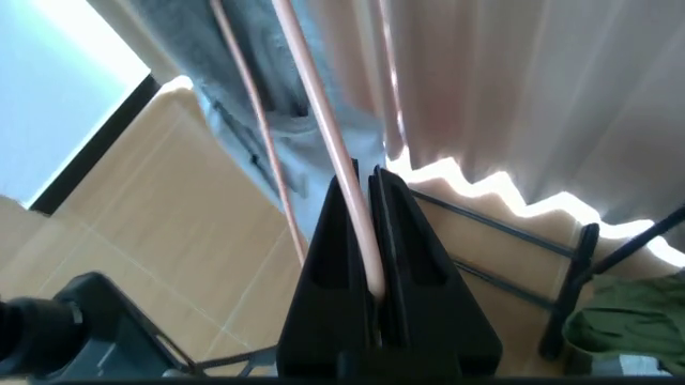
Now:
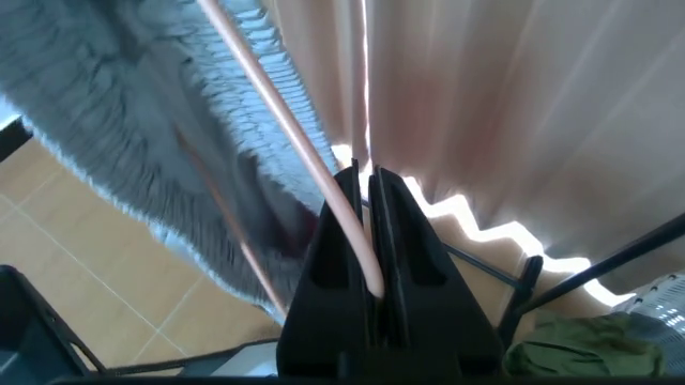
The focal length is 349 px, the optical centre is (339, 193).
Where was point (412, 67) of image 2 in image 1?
[436, 47]
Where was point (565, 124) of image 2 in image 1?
[606, 81]
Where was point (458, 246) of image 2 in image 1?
[506, 222]
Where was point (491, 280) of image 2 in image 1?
[544, 254]
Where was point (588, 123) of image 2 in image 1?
[631, 76]
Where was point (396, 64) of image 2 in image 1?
[420, 46]
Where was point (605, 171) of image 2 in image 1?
[658, 125]
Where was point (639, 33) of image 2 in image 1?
out of view
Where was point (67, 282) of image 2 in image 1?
[140, 291]
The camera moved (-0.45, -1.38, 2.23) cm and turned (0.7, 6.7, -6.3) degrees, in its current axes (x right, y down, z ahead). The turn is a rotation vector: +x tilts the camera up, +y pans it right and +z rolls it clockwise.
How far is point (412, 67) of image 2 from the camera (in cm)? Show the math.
Match in image 1: (436, 47)
Lens distortion: small
With the camera's turn undone = (436, 47) rotated by (-0.7, -6.7, 6.3) degrees = (408, 65)
Parallax in x = 408 - 412 = -4 px, too small to triangulate
Depth ~ 73.1 cm
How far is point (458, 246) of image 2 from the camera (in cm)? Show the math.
Match in image 1: (506, 222)
Lens distortion: small
With the camera's turn undone = (506, 222) rotated by (-0.7, -6.7, 6.3) degrees = (454, 240)
Parallax in y = 240 - 246 = -6 px, too small to triangulate
Depth ~ 104.5 cm
